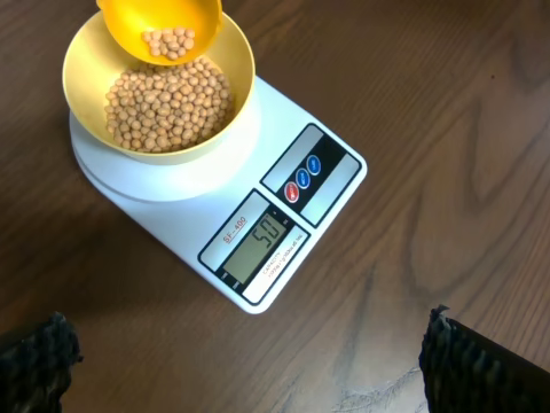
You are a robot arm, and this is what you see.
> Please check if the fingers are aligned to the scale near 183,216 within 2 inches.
No
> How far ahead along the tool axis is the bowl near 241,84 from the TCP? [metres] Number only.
0.195
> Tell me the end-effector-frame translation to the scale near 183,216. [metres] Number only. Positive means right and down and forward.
-0.049, 0.052, 0.167
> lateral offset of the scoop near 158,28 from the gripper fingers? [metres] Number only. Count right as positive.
-0.066
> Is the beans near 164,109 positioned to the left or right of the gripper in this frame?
left
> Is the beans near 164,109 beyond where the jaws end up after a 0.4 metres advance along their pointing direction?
No
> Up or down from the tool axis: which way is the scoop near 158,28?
up
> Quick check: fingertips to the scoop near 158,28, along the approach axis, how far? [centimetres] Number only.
21.9
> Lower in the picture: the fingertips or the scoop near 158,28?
The fingertips
